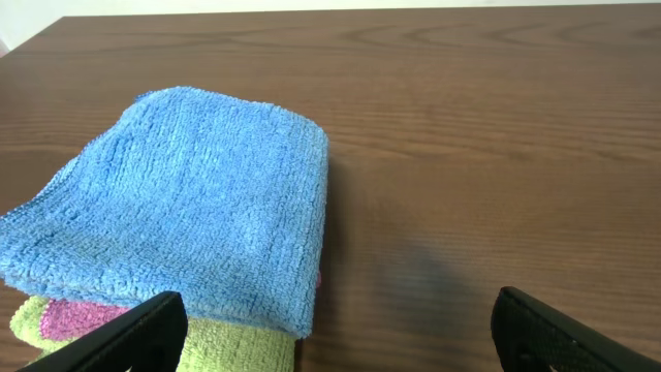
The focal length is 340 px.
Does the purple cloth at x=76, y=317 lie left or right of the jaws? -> Left, that's it.
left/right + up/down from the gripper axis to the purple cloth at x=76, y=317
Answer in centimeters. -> Shift 12.5 centimeters left and 5.7 centimeters down.
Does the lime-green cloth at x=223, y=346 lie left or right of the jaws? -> Left, that's it.
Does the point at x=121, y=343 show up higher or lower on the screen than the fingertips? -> In the photo, the point at x=121, y=343 appears lower than the fingertips.
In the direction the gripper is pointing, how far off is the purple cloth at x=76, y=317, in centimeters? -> Roughly 4.7 centimeters.
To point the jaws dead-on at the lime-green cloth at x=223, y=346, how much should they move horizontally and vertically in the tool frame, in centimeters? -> Shift 6.0 centimeters left and 8.8 centimeters down.
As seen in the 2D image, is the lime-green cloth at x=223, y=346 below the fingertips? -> Yes.
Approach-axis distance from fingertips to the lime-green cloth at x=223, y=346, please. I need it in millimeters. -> It's 55 millimeters.
